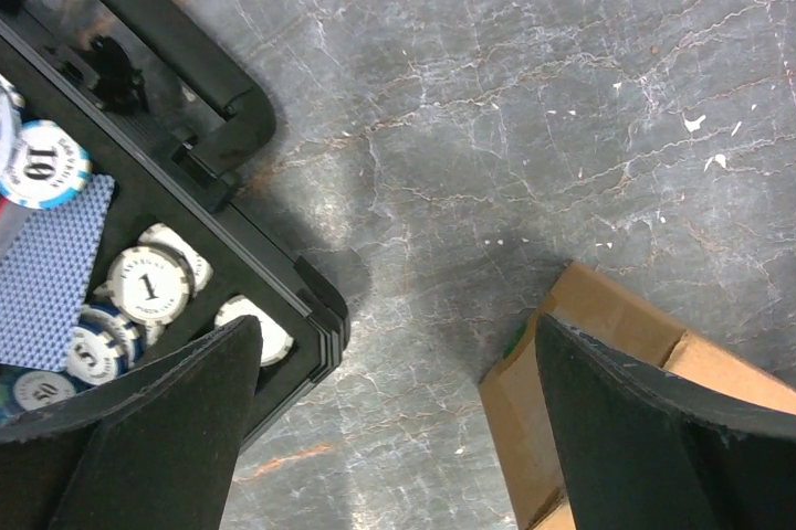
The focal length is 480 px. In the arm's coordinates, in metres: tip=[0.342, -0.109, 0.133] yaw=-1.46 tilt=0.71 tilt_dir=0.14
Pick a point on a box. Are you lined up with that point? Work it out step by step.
Box: pixel (588, 300)
Where the gripper would land, going straight down: (403, 262)
Offset right in the picture ≈ 0.086 m
Offset up in the picture ≈ -0.011 m
Picture right, in the arm's axes = (cos(yaw), sin(yaw)) = (cos(-1.46), sin(-1.46)) = (0.111, -0.994)
Picture up, in the arm's axes = (-sin(yaw), cos(yaw)) = (0.994, 0.111)
Move = offset right * picture right + offset up * picture up = 0.086 * (0.111, -0.994) + (-0.011) * (0.994, 0.111) = (-0.001, -0.087) m
New position = tip + move = (0.342, -0.109) + (-0.001, -0.087) = (0.341, -0.196) m
Distance to move = sqrt((-0.001)^2 + (-0.087)^2) = 0.087 m
Lined up (within 0.02 m)? 0.087 >= 0.02, so no
